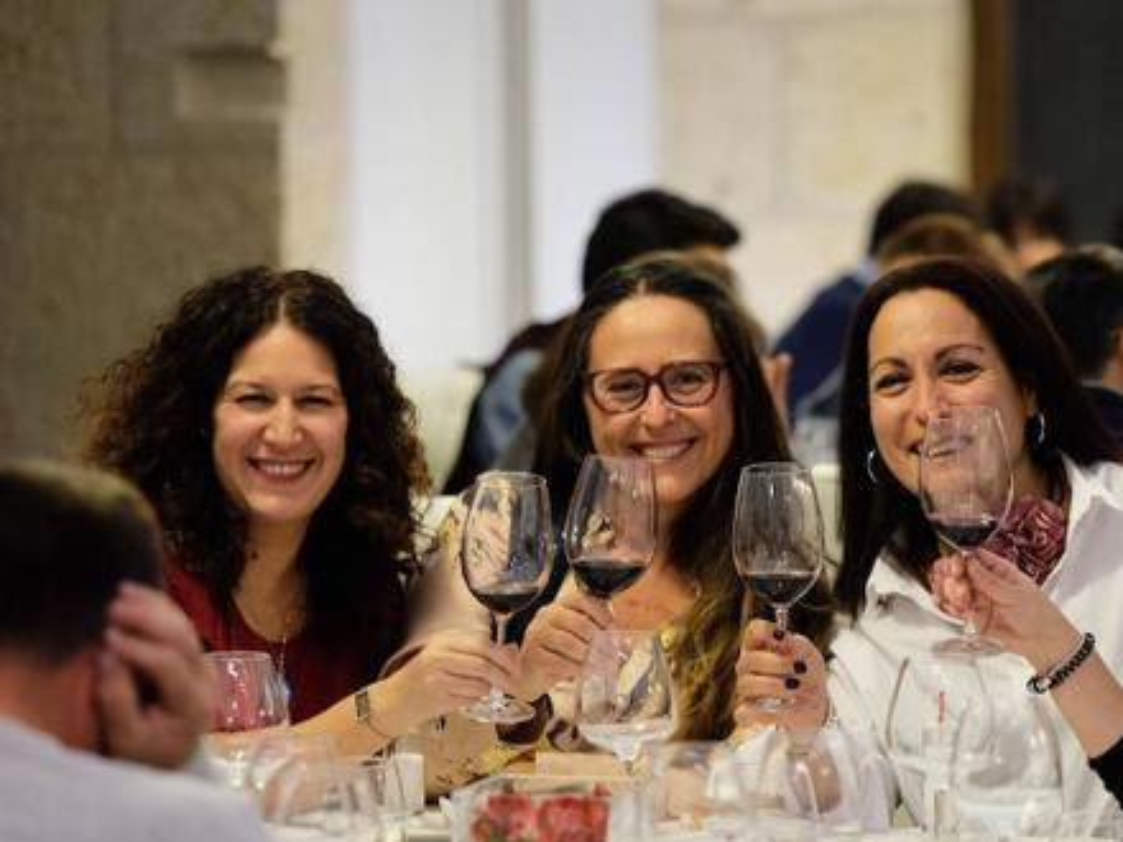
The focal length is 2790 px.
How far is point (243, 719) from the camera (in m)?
3.129
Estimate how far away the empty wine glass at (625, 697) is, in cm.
302.7
